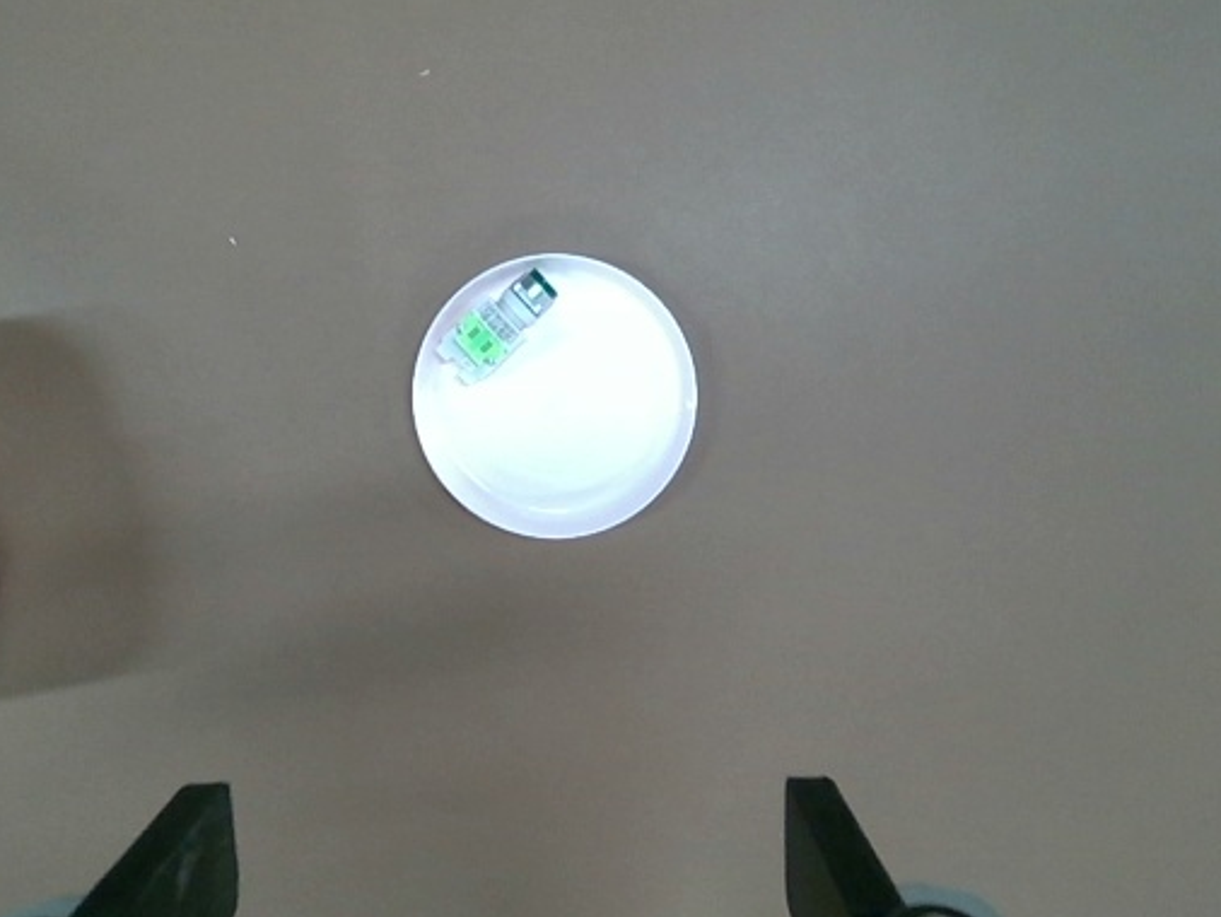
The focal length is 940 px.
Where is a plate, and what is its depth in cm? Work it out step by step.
Position in the image: (558, 447)
Edges: (413, 395), (696, 395)
Span in the image = 696 - 413 = 283 px
True span: about 18.5 cm
Depth = focal length * true span / span in the image = 940 * 18.5 / 283 = 61.4 cm
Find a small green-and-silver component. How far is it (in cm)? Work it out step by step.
Position in the image: (488, 331)
Edges: (456, 363), (546, 283)
Span in the image = sqrt((546 - 456)^2 + (363 - 283)^2) = 120 px
True span: about 7.7 cm
Depth = focal length * true span / span in the image = 940 * 7.7 / 120 = 60.3 cm
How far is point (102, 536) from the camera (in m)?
0.645
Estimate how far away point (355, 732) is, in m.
0.656
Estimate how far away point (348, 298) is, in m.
0.620
